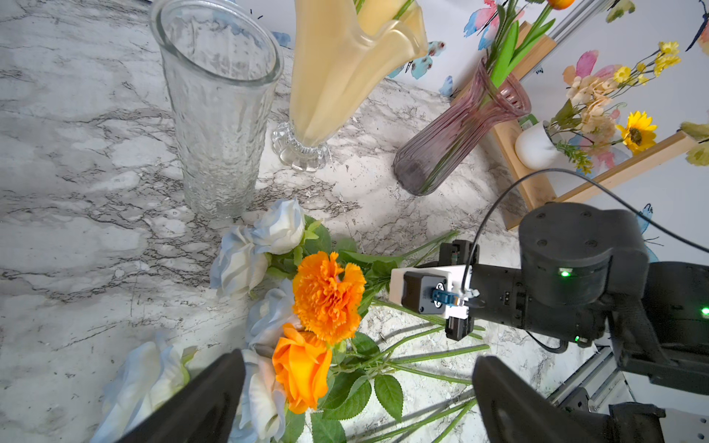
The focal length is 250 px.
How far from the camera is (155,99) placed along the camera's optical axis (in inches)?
12.93

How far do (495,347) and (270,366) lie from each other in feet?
1.308

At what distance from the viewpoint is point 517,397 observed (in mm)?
72

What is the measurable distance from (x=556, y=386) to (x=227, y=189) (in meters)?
0.639

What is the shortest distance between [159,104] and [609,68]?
88.7cm

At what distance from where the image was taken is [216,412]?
0.081 meters

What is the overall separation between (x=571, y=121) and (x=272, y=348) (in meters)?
0.647

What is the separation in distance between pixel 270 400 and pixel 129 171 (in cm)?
28.1

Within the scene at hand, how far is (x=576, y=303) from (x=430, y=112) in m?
0.567

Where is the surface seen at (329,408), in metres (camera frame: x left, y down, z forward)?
(0.029, 0.178, 0.258)

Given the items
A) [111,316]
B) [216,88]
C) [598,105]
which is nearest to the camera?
[216,88]

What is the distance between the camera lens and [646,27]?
1.698 feet

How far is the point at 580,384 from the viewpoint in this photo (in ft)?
1.655

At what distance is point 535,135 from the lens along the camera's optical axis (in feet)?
1.806

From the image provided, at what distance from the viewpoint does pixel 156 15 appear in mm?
146

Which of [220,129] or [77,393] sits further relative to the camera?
[77,393]

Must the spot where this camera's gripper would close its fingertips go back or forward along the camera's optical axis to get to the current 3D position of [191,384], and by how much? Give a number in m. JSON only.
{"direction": "back", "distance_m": 0.019}

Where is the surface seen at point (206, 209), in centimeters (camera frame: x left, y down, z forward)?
(17.2, -1.8, 28.3)

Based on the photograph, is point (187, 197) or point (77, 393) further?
point (187, 197)

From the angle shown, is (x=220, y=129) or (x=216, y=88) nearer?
(x=216, y=88)

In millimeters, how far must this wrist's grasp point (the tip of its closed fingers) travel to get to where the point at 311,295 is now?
99

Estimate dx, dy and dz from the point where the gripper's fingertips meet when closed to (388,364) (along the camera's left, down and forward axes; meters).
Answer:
(-0.040, 0.118, 0.227)

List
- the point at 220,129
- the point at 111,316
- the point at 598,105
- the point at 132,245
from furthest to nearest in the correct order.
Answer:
1. the point at 598,105
2. the point at 132,245
3. the point at 111,316
4. the point at 220,129

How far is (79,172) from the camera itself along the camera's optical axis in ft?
0.857

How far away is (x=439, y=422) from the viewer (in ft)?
1.096

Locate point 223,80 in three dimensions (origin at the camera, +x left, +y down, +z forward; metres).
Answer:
(0.083, -0.084, 0.153)

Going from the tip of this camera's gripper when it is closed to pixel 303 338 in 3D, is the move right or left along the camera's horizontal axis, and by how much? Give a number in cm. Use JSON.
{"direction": "left", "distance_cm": 4.2}
